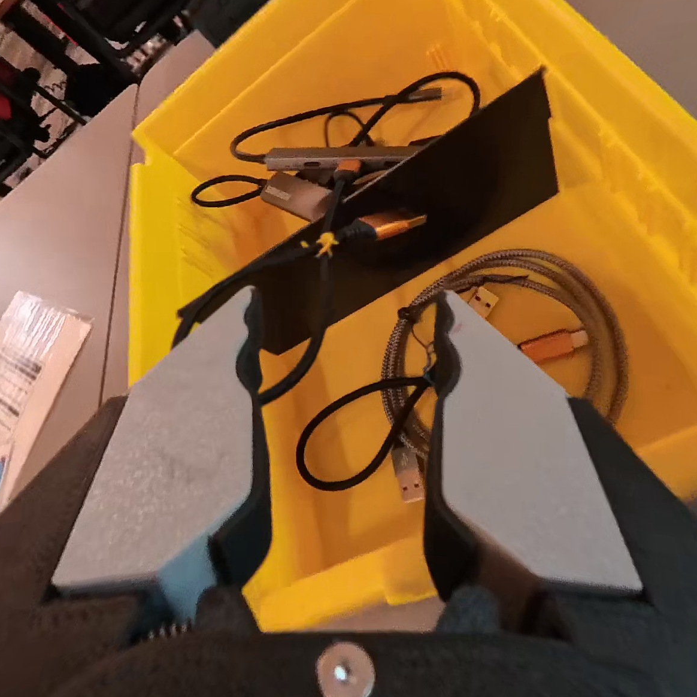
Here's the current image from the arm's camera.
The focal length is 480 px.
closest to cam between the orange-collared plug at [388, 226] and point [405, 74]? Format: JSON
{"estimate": "orange-collared plug at [388, 226]"}
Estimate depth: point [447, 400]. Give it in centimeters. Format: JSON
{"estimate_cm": 9.1}
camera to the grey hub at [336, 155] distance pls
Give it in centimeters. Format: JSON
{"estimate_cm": 25.4}
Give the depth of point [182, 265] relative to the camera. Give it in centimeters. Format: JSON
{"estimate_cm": 27.2}
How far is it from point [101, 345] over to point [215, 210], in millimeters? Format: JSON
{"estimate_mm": 195}
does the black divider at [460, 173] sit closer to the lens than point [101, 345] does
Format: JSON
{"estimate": true}
